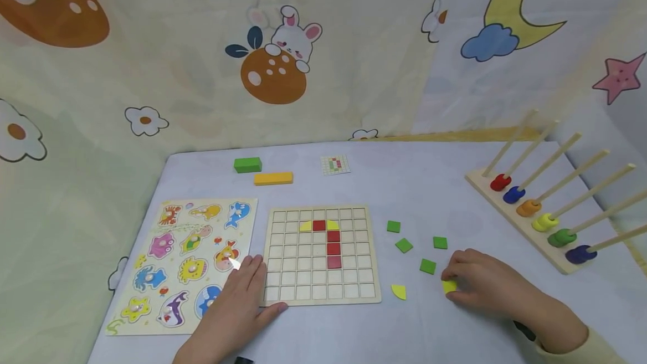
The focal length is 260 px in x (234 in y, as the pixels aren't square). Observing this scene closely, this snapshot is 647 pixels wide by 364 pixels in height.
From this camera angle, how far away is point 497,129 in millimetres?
709

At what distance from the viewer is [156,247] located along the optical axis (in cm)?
53.9

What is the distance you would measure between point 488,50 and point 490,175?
29.0 centimetres

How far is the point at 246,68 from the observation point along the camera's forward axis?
52.0cm

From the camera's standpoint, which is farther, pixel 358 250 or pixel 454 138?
pixel 454 138

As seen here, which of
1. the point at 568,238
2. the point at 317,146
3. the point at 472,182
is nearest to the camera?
the point at 568,238

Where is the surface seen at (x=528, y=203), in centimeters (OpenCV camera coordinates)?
(40.5, 4.8, 49.7)

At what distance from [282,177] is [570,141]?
21.47 inches

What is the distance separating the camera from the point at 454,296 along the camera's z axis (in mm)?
428

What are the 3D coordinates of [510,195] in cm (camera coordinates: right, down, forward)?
(39.5, 3.1, 53.2)

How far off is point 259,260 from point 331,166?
298 mm

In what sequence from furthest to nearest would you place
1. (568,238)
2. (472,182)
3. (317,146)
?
(317,146), (472,182), (568,238)

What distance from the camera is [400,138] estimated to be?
71.3 cm

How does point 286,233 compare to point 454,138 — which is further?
point 454,138

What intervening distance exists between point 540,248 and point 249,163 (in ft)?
2.133

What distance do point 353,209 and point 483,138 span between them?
18.46 inches

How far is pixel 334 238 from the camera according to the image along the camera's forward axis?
52.4 cm

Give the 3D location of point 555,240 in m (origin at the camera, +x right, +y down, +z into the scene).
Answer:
(0.435, 0.122, 0.467)

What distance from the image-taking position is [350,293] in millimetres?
461

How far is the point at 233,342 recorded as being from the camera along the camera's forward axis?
36.5cm

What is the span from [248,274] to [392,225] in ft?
0.986

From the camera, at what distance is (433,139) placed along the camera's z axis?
71.0cm

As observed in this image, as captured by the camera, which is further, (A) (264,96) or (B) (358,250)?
(A) (264,96)
